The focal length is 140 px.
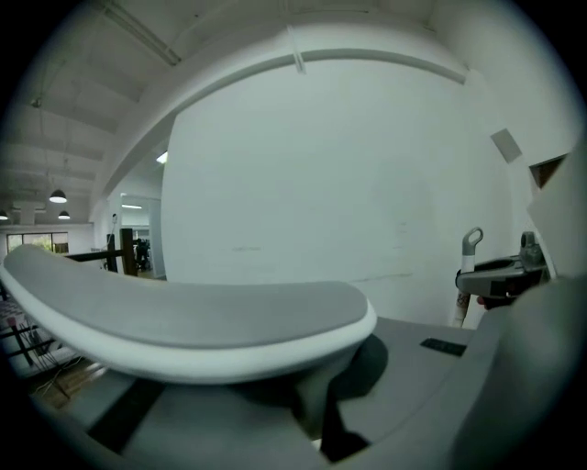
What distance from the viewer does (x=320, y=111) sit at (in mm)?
494

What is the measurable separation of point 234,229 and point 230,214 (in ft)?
0.23

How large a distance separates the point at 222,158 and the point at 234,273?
56.8 cm

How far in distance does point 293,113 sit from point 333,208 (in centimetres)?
48.7

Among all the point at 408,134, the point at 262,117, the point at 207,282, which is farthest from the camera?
the point at 207,282

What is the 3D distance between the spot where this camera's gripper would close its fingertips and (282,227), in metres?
0.45

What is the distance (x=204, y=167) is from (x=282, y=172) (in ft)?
1.48

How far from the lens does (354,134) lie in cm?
47.4

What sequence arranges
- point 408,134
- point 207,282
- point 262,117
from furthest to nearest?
point 207,282
point 262,117
point 408,134

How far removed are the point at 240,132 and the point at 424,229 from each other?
3.069ft

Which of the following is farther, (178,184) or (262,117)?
(178,184)

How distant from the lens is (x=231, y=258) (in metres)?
0.60

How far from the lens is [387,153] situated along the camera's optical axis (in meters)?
0.45

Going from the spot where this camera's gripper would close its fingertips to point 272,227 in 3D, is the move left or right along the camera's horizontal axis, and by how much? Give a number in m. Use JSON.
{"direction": "left", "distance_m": 0.098}

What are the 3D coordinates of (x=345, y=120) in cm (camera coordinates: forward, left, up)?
(47.7, -21.6, 49.0)

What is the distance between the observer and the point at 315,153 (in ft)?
1.68

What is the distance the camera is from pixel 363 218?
1.598 feet

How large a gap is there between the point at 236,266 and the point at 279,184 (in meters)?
0.41

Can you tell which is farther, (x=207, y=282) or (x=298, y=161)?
(x=207, y=282)

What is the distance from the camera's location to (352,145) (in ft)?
1.57

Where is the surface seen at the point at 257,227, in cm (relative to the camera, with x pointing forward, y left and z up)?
(57.1, 15.9, 3.2)

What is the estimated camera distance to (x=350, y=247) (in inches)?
19.72

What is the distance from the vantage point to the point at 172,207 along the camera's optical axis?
2.232 feet

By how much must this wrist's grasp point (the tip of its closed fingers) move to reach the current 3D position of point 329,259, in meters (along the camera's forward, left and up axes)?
(0.408, -0.126, -0.041)

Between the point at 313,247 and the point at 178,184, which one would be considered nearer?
the point at 313,247

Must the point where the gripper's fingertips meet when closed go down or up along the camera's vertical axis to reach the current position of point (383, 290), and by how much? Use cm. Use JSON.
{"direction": "down", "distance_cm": 17.1}

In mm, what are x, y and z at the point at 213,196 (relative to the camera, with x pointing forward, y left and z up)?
(613, 402, 186)
